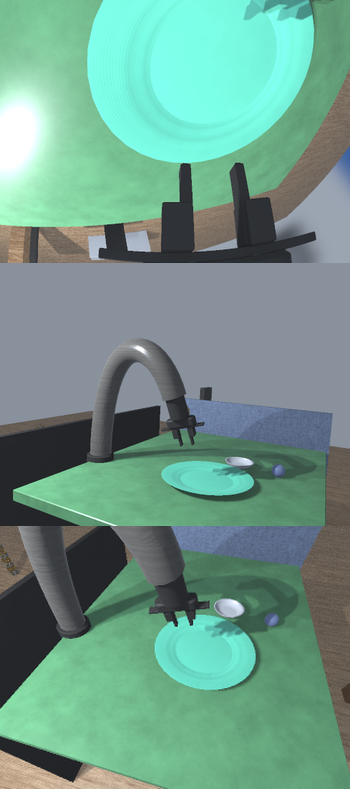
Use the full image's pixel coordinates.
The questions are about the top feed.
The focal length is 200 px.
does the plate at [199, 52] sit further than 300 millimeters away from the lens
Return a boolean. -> False
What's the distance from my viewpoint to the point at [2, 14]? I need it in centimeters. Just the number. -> 10.3
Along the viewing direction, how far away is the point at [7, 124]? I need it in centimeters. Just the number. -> 16.7
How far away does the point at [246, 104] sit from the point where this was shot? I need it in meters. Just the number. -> 0.249
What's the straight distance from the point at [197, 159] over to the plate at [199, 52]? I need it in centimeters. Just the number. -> 14.3
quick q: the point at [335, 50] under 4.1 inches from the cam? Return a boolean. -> False
